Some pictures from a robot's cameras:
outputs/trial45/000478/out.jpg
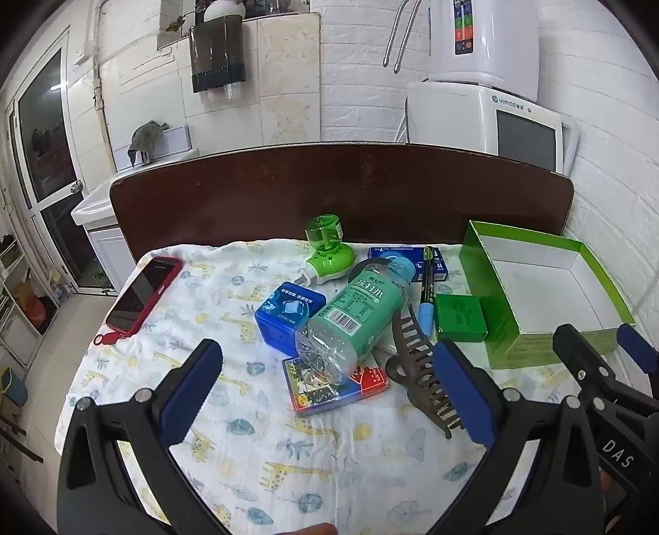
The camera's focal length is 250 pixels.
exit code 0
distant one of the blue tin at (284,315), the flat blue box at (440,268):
The flat blue box
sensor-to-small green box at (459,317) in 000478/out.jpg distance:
259 mm
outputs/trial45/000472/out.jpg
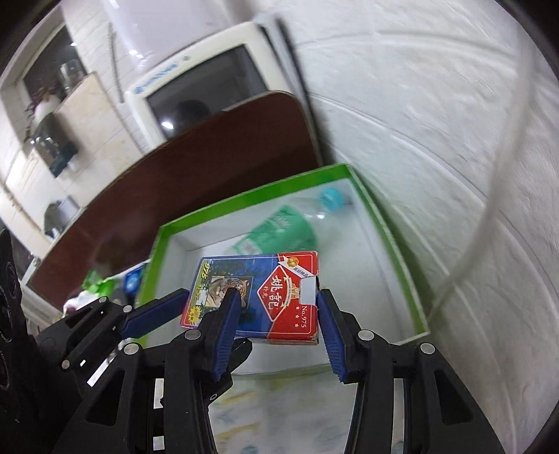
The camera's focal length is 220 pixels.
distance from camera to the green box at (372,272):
217 mm
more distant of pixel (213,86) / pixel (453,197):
Pixel (213,86)
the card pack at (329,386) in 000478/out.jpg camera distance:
209 mm
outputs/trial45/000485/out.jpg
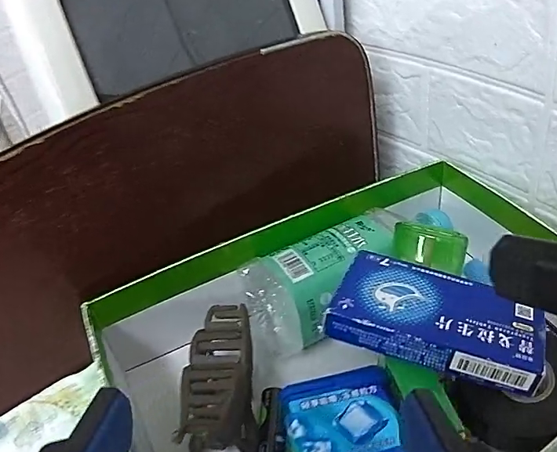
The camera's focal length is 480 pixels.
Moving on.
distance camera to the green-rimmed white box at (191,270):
292 mm
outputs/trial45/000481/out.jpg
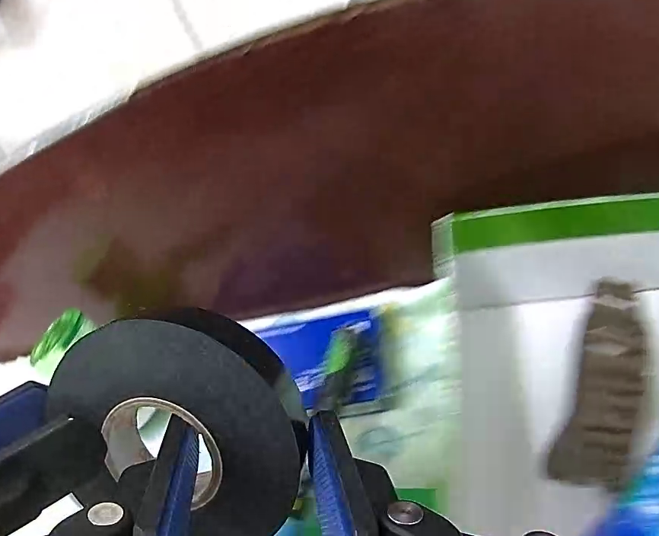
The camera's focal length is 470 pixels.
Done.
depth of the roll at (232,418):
112 mm
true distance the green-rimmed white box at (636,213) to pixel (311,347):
180 mm
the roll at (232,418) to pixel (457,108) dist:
132 mm
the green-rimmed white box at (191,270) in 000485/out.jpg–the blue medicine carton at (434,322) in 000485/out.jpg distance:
149 mm
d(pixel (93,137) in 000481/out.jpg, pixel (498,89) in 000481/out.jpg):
159 mm
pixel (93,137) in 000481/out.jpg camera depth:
171 mm
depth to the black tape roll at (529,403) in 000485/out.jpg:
211 mm
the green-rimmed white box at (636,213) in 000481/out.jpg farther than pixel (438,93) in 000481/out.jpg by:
28 mm
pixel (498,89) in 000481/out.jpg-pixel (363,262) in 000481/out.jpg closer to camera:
Pixel (498,89) in 000481/out.jpg
